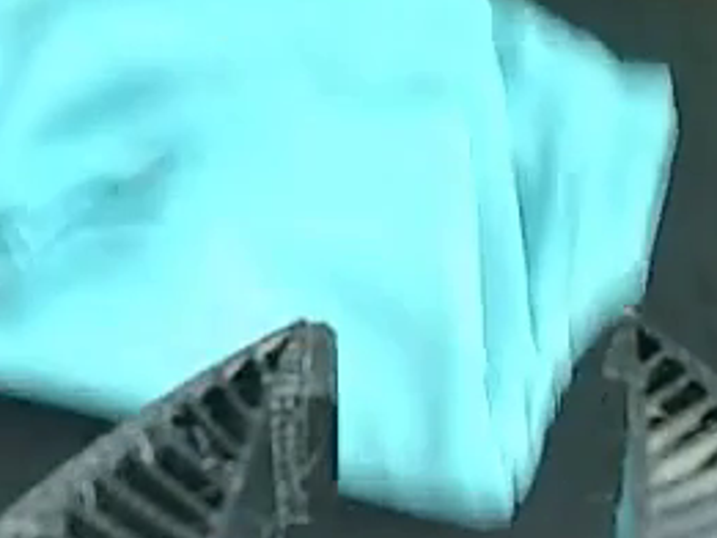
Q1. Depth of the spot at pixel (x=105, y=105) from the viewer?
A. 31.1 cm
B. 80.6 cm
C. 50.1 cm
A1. A

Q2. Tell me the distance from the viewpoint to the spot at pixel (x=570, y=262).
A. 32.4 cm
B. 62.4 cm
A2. A

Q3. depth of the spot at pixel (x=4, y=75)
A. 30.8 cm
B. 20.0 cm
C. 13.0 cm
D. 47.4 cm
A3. A

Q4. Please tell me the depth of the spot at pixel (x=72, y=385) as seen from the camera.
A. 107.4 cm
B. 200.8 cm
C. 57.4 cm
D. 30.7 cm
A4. D

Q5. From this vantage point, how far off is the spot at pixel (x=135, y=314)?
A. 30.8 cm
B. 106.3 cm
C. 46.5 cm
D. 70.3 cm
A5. A

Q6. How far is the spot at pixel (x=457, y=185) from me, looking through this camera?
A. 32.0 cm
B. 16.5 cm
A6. A

